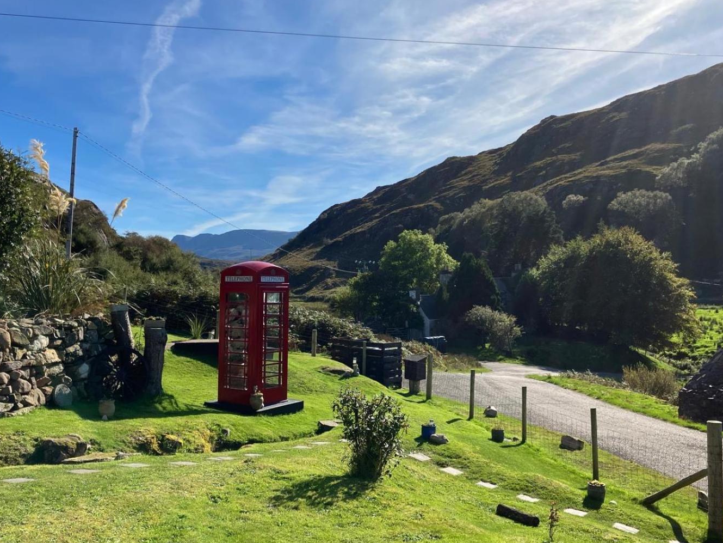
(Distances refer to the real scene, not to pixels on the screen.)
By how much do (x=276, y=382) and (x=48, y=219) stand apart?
9355mm

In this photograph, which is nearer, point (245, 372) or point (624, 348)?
point (245, 372)

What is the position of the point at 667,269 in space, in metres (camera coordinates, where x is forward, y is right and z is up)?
(39.77, 22.99, 0.17)

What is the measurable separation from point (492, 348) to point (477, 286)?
932 cm

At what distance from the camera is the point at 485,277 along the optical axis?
50.9 metres

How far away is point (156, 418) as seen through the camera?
9.68m

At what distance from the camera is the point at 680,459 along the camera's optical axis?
11952 millimetres

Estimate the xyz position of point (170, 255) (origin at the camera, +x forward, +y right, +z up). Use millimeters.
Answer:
(30251, -10965, 909)

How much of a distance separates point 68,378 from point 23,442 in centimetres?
255

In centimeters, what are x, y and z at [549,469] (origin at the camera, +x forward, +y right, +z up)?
(1027, 360, -379)

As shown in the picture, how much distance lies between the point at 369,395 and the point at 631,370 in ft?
65.6

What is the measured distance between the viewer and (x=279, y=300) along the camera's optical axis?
40.4 ft

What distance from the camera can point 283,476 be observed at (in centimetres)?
665

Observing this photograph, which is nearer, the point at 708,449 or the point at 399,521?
the point at 399,521

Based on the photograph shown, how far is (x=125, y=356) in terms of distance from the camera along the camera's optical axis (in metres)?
10.7

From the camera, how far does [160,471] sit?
261 inches

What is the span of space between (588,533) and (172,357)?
10.7m

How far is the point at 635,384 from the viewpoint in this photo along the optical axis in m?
24.8

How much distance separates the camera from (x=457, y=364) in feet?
101

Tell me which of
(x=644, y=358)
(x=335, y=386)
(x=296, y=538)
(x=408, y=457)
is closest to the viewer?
(x=296, y=538)

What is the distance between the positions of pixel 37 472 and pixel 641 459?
11.5 meters

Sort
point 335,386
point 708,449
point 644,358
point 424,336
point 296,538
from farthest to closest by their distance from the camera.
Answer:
point 424,336, point 644,358, point 335,386, point 708,449, point 296,538

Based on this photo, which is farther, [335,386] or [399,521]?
[335,386]
